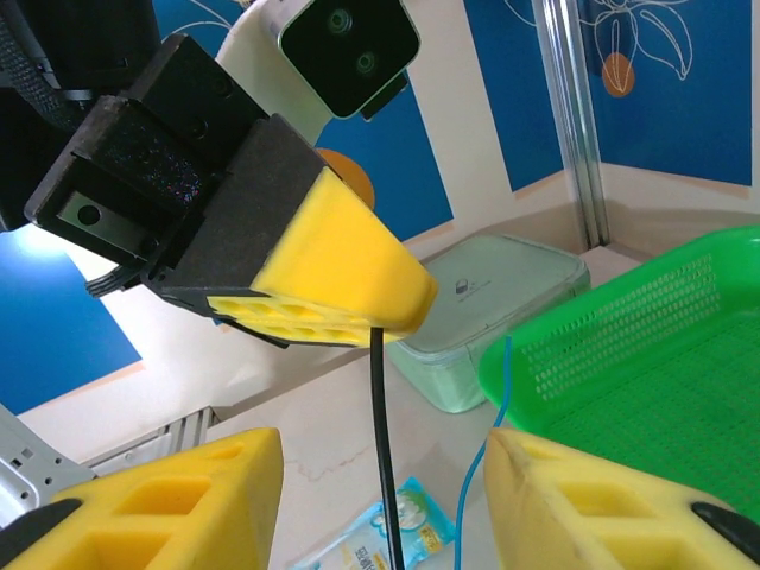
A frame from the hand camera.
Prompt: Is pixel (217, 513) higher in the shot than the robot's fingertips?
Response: No.

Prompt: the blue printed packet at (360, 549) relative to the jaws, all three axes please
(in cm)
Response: Head 2.0 centimeters to the left, 34.7 centimeters down and 20.9 centimeters forward.

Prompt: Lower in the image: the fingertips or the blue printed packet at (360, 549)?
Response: In the image, the blue printed packet at (360, 549) appears lower than the fingertips.

